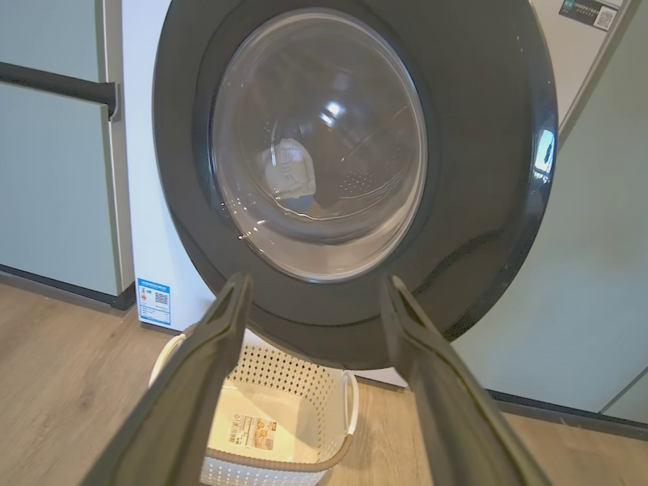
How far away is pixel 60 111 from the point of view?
1.618ft

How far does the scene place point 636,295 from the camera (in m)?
0.57

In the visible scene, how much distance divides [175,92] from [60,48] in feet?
0.66

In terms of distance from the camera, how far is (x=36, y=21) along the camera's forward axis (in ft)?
1.42

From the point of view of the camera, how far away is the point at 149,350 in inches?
27.29

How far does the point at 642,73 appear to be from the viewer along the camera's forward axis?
0.40 meters

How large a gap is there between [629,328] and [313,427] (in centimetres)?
60.9

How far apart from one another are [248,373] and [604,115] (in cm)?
70.6

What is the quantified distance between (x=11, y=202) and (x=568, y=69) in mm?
920

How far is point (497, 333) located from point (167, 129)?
0.67m

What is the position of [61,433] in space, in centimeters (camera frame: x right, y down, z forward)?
(-43.0, 31.3, 52.1)

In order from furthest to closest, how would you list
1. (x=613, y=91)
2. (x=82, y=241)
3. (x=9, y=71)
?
(x=82, y=241) → (x=9, y=71) → (x=613, y=91)

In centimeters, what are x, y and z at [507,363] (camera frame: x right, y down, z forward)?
(36.5, 24.1, 67.4)

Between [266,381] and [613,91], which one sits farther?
[266,381]

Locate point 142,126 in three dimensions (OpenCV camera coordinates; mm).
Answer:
(-276, -178, 493)

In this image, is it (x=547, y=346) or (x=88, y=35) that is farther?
(x=547, y=346)

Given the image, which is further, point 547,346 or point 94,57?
point 547,346

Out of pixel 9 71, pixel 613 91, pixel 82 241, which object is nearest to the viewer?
pixel 613 91

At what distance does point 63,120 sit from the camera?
0.50 metres

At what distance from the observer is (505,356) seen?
664mm

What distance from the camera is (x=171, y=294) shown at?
659 mm

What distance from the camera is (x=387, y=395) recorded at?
74.3cm

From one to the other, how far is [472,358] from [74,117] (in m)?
0.83
